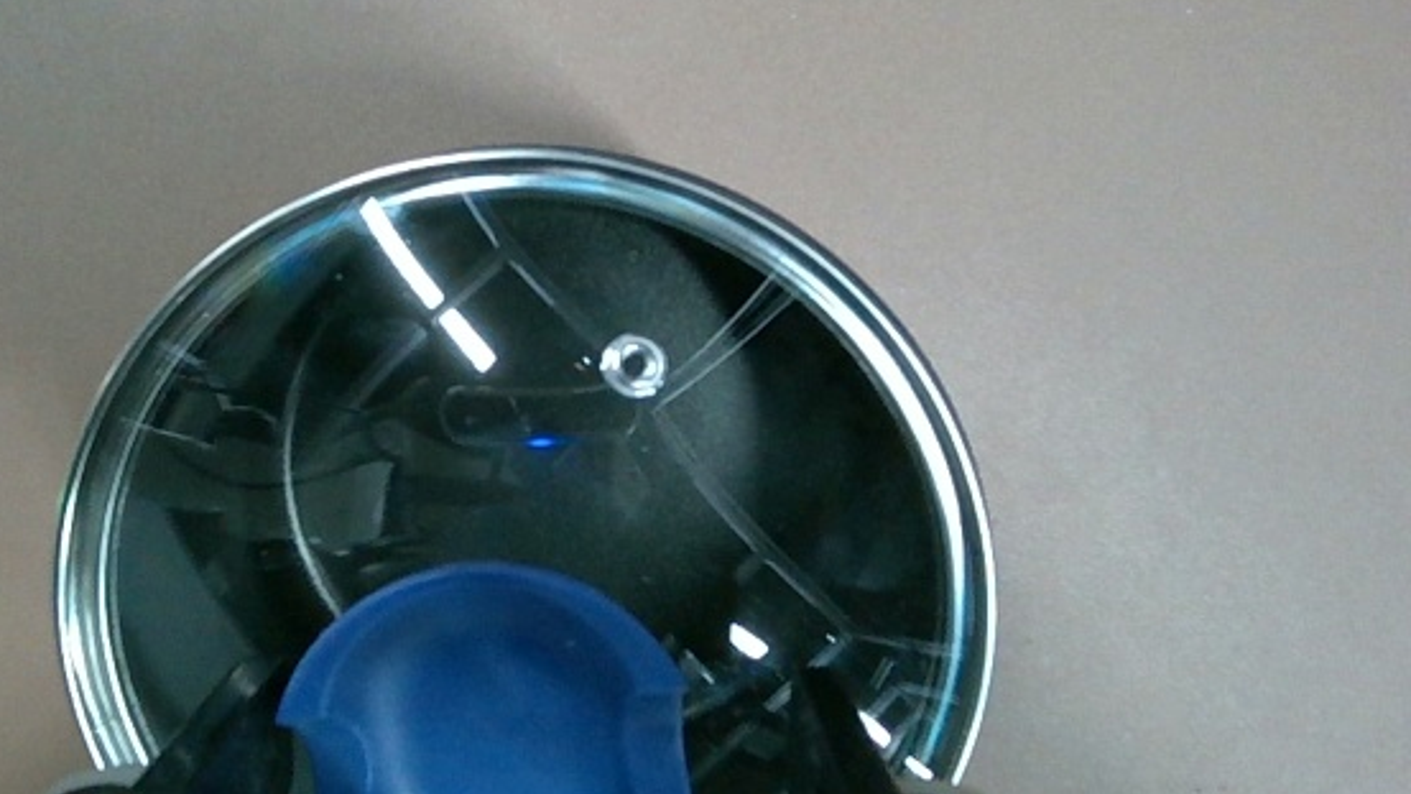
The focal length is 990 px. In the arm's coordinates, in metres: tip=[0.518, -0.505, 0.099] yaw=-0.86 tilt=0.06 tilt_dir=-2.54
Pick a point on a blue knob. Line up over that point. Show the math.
Blue knob: pixel (496, 762)
Going straight down, the gripper lands at: (540, 734)
Gap right in the picture ≈ -0.004 m
Gap up in the picture ≈ 0.007 m (measured parallel to the ground, though from here the point appears below the landing spot)
Picture right, in the arm's axes = (cos(yaw), sin(yaw)) = (cos(-0.86), sin(-0.86)) = (0.652, -0.758)
Picture up, in the arm's axes = (-sin(yaw), cos(yaw)) = (0.758, 0.652)
Move = gap right * picture right + gap up * picture up = -0.004 * (0.652, -0.758) + 0.007 * (0.758, 0.652) = (0.003, 0.008) m
Goal = tip + move = (0.518, -0.505) + (0.003, 0.008) = (0.521, -0.497) m
Distance to move = sqrt(0.003^2 + 0.008^2) = 0.009 m
Lined up to begin with (within 0.02 m)? 0.009 < 0.02, so yes
